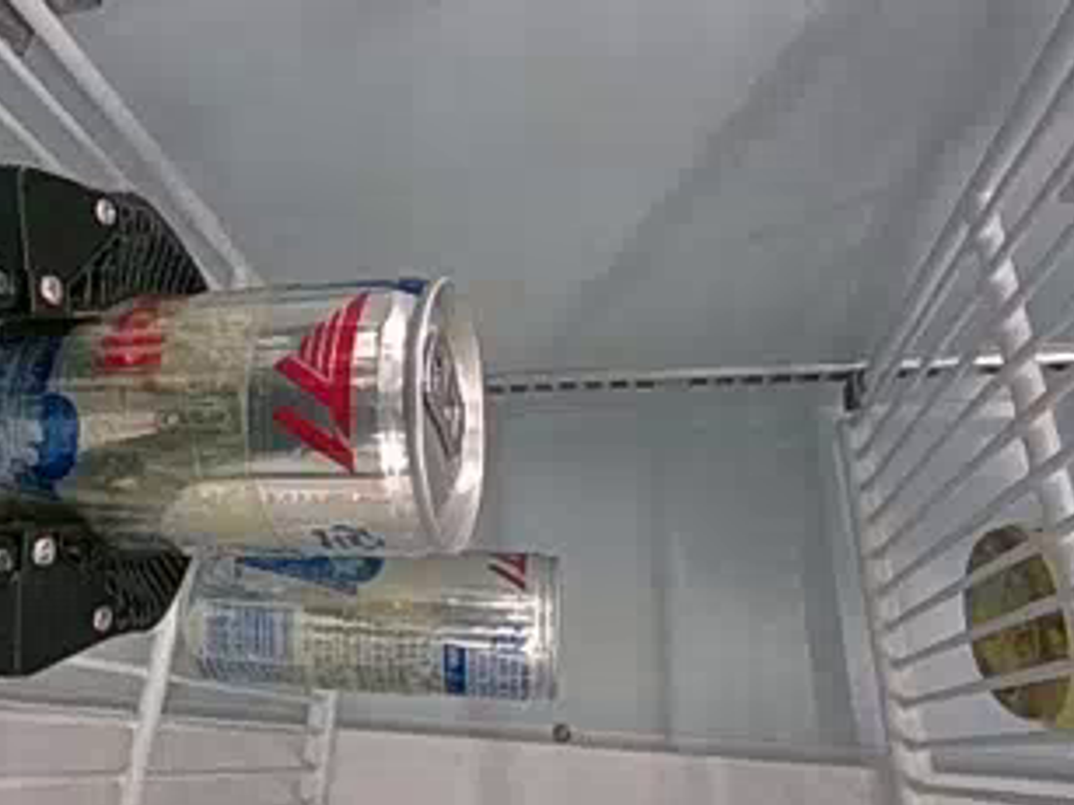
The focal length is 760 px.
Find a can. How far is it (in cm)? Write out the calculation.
Position in the image: (393, 624)
Opposite edges: (183, 626), (557, 626)
Size in the image = 557 - 183 = 374 px
Actual size: about 13.1 cm
Distance = focal length * actual size / size in the image = 760 * 13.1 / 374 = 26.6 cm
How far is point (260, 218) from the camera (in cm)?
31.4
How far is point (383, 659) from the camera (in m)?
0.259
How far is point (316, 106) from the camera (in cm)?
25.5
